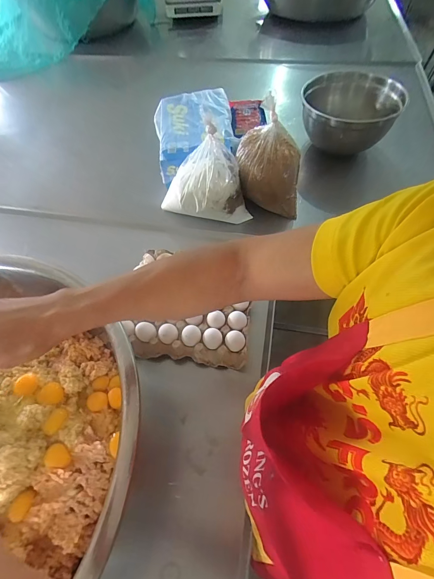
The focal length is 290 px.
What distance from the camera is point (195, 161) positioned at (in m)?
0.833

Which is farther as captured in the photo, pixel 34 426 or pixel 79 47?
pixel 79 47

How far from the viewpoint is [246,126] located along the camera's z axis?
1.115 metres

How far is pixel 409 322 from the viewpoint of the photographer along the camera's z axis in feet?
0.671

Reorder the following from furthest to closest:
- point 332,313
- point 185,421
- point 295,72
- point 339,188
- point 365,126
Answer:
point 295,72 > point 339,188 > point 365,126 > point 185,421 > point 332,313

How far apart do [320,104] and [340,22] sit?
1.296m

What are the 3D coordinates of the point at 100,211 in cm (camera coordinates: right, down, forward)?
(-34.3, -23.1, 86.6)

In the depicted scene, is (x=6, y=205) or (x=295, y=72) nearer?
(x=6, y=205)

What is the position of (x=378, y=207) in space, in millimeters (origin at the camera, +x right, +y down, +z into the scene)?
(147, -74, 267)

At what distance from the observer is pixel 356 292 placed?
0.268 meters

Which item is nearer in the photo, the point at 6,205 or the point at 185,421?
the point at 185,421

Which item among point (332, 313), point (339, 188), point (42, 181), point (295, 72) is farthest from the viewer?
point (295, 72)

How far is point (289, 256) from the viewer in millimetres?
313

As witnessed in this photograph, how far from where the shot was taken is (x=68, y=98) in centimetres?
136.4

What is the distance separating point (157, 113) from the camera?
3.441 feet

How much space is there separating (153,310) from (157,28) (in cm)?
193.4

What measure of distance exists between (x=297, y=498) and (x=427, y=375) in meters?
0.165

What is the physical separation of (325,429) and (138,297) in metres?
0.238

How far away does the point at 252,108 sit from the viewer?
1.167 meters

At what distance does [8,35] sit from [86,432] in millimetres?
1961

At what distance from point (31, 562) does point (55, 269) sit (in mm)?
449

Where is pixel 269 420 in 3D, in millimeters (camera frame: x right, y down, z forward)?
(57, 141, 318)

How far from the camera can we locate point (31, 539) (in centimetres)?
42.5
